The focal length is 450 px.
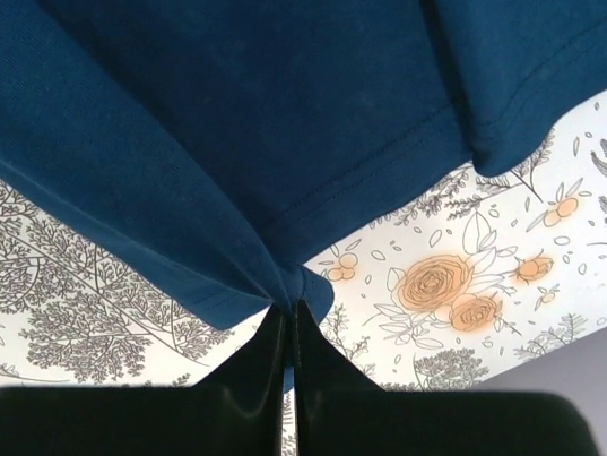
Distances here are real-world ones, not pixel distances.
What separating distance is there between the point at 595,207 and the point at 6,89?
245 millimetres

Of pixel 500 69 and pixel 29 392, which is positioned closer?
pixel 29 392

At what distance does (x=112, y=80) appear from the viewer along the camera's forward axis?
0.447ft

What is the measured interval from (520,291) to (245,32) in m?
0.197

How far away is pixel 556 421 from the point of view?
32 mm

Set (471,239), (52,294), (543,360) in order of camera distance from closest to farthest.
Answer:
1. (52,294)
2. (471,239)
3. (543,360)

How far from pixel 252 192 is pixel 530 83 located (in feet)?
0.360

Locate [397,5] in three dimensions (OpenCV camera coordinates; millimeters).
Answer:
(30, -70, 144)

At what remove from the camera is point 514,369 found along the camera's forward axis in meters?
0.304

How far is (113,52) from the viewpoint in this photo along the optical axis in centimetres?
13.7

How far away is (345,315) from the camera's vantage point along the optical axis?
0.230 metres

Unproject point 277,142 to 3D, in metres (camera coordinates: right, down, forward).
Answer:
(-0.010, -0.031, 0.165)

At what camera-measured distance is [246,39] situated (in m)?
0.142

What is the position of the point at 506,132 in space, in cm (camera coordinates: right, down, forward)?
(7.5, -3.5, 16.8)

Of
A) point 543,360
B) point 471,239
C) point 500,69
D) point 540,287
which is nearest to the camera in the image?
point 500,69

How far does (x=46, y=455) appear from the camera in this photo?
30mm

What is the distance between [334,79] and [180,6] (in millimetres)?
54

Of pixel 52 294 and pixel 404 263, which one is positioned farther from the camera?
pixel 404 263

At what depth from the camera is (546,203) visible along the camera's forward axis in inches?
8.23

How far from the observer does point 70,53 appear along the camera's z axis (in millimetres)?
127

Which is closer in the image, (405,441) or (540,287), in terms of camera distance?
(405,441)

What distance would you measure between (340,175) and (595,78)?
3.96 inches

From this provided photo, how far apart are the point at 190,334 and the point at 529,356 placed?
217 millimetres
